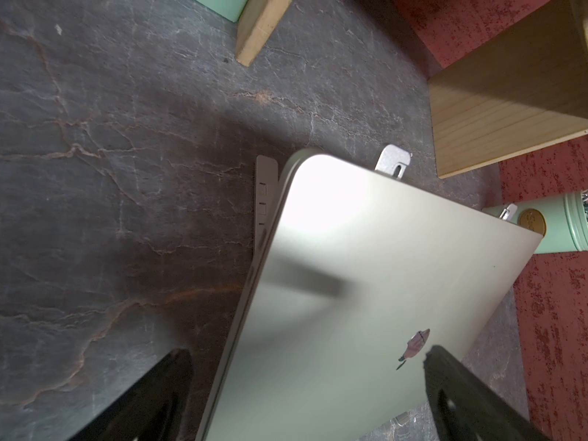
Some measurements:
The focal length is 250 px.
(1) Tell which is farther away: the spot at pixel x=488, y=301 or the spot at pixel x=384, y=27.
Solution: The spot at pixel x=384, y=27.
(2) From where this photo was taken, how far away is the spot at pixel x=241, y=244?
Solution: 8.1 inches.
(3) Is the spot at pixel x=248, y=196 further away from the camera than the spot at pixel x=440, y=36?
Solution: No.
(4) From where the camera is, is the spot at pixel x=370, y=226 the more distant one compared to the spot at pixel x=233, y=49?
Solution: No.
